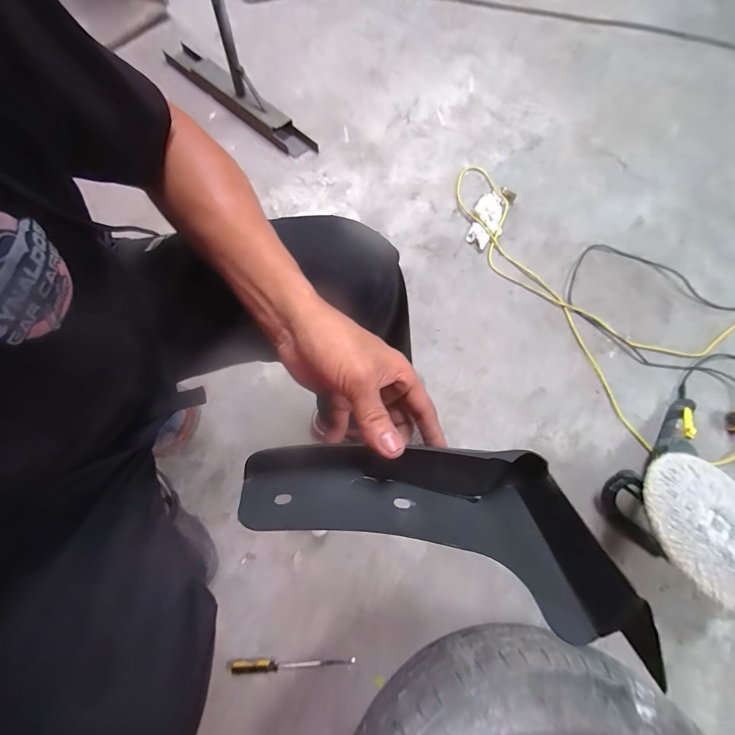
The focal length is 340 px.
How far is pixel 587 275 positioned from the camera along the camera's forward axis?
94.6 cm

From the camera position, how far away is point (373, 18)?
4.423 feet

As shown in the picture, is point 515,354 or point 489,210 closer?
point 515,354

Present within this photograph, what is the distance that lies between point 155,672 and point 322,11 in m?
1.891

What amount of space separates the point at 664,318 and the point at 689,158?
28.68 inches

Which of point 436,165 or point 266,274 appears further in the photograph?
point 436,165

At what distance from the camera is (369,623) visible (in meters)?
0.638

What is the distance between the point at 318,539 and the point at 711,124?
5.805 ft

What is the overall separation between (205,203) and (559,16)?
6.139 ft

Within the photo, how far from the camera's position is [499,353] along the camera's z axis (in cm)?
84.2

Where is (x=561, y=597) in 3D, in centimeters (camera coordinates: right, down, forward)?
(12.1, 14.3, 21.0)

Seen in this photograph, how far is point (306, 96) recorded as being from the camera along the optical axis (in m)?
1.170

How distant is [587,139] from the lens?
3.573 feet

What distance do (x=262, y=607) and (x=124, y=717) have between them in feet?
1.450

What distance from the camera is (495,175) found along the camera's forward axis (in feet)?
3.432

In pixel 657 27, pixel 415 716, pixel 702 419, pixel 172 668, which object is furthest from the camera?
pixel 657 27

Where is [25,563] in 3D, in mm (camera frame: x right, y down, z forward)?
(-289, 166, 285)

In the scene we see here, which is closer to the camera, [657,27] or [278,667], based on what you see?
[278,667]

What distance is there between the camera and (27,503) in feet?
1.001

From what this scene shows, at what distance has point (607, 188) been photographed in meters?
0.993

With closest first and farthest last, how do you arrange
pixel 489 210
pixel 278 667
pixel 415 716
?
pixel 415 716 < pixel 278 667 < pixel 489 210

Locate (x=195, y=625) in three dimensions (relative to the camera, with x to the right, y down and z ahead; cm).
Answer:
(-15.9, 23.7, 31.1)

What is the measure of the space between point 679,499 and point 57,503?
2.788ft
